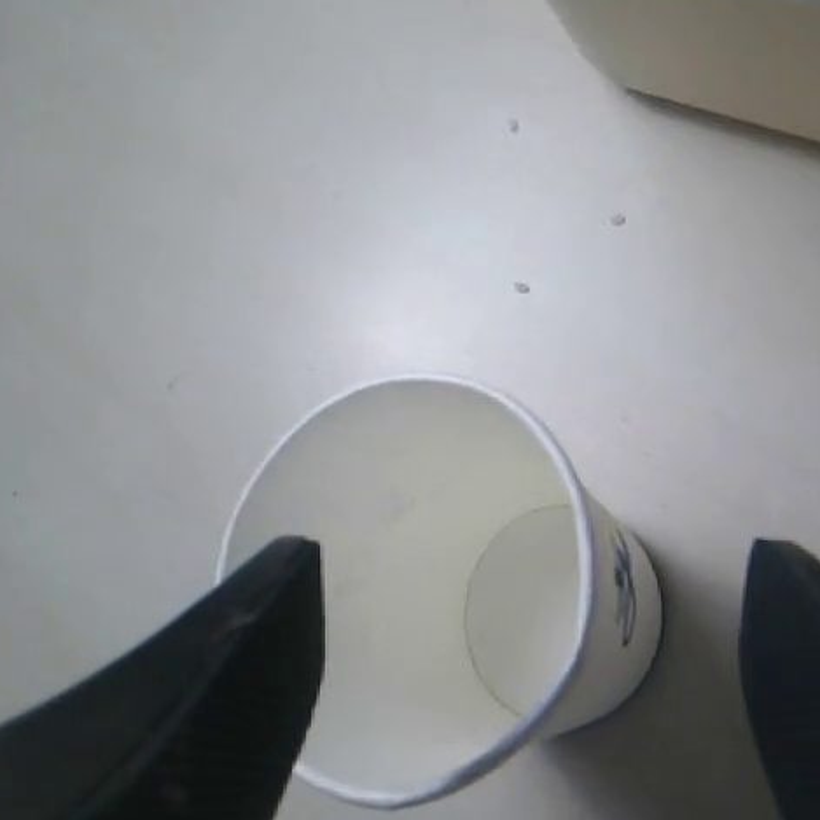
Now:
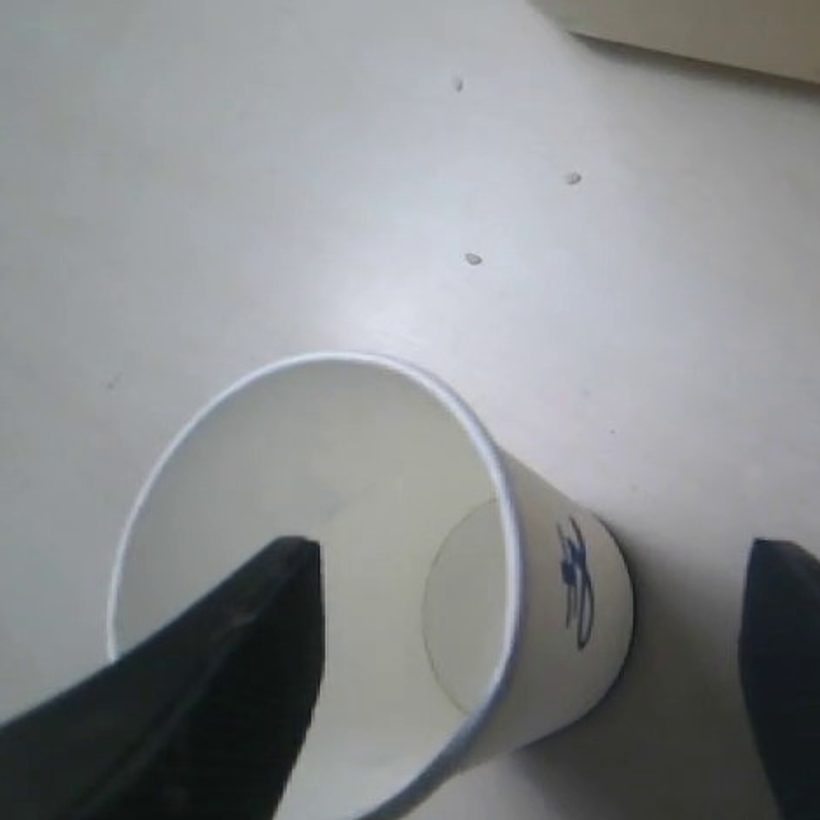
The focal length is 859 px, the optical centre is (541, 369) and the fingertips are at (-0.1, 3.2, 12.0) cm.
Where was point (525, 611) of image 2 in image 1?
[593, 609]
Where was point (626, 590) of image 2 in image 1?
[656, 597]
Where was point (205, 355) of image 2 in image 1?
[264, 366]
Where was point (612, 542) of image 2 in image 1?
[645, 555]
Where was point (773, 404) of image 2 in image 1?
[793, 436]
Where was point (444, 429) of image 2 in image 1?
[518, 446]
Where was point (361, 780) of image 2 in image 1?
[405, 761]
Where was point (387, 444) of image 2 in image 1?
[455, 457]
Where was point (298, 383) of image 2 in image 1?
[389, 401]
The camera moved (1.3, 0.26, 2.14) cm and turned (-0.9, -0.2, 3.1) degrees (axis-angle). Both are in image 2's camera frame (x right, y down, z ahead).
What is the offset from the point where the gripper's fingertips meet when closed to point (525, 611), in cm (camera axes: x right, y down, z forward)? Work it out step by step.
In image 1: (593, 609)
Lens distortion: small
Without the rotation = (593, 609) rotated by (0.9, 0.2, -3.1) degrees = (608, 591)
Parallax in x = 608 − 525 = 83 px
Pixels from centre = 608 − 541 = 67 px
Depth = (focal length × move right − pixels from centre × move ahead) / parallax = (859 × 1.3 − 67 × 2.14) / 83 = (1116.7 − 143.38) / 83 = 973.32 / 83 = 11.7 cm
Right of the camera = (x − centre x) × depth / focal length = (525 − 541) × 11.7 / 859 = -0.2 cm
Down from the camera = (y − centre y) × depth / focal length = (611 − 369) × 11.7 / 859 = 3.3 cm
From the fingertips = (right, down, depth) − fingertips = (-0.2, 3.3, 11.7) − (-0.1, 3.2, 12.0) = (-0.1, 0.1, -0.3) cm
Between the fingers? yes
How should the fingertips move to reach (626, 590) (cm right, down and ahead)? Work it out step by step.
In image 1: (656, 597)
Lens distortion: small
Without the rotation = (656, 597) rotated by (0.9, 0.2, -3.1) degrees = (670, 576)
Parallax in x = 670 − 626 = 44 px
Pixels from centre = 670 − 541 = 129 px
Depth = (focal length × move right − pixels from centre × move ahead) / parallax = (859 × 1.3 − 129 × 2.14) / 44 = (1116.7 − 276.06) / 44 = 840.64 / 44 = 19.1 cm
Right of the camera = (x − centre x) × depth / focal length = (626 − 541) × 19.1 / 859 = 1.9 cm
Down from the camera = (y − centre y) × depth / focal length = (590 − 369) × 19.1 / 859 = 4.9 cm
From the fingertips = (right, down, depth) − fingertips = (1.9, 4.9, 19.1) − (-0.1, 3.2, 12.0) = (2.0, 1.7, 7.1) cm
Between the fingers? no
